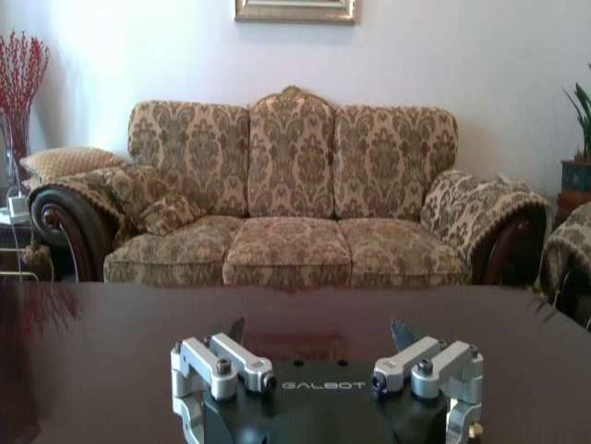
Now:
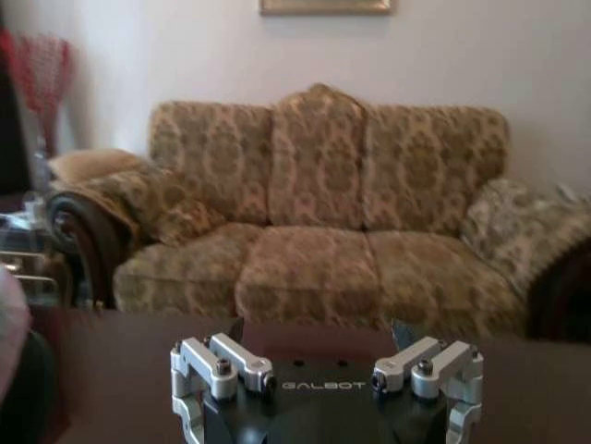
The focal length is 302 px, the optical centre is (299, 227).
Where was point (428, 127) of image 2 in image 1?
[390, 124]
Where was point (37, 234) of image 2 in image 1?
[18, 228]
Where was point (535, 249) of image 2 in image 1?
[476, 222]
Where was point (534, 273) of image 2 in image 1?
[475, 241]
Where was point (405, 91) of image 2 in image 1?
[370, 93]
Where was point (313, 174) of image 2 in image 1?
[288, 168]
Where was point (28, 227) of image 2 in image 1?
[9, 221]
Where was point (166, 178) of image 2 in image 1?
[148, 173]
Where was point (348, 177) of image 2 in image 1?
[320, 170]
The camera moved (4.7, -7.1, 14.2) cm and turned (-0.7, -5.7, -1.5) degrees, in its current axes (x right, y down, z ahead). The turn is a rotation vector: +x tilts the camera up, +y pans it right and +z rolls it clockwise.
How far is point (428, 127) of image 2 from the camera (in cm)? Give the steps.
Same point in image 1: (390, 124)
Lens distortion: small, but non-square pixels can throw off triangulation
Depth: about 161.7 cm
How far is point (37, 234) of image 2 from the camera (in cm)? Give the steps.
Same point in image 1: (18, 228)
Lens distortion: small
Corrected for the turn = (18, 228) rotated by (0.7, 5.7, 1.5) degrees = (70, 218)
Shift in x = 70 - 37 = 33 px
Pixels from centre = 70 - 299 = -229 px
Depth = (focal length * move right - pixels from centre * move ahead) / shift = (302 * 4.7 - (-229) * 14.2) / 33 = (1419.4 - (-3251.8)) / 33 = 4671.2 / 33 = 141.6 cm
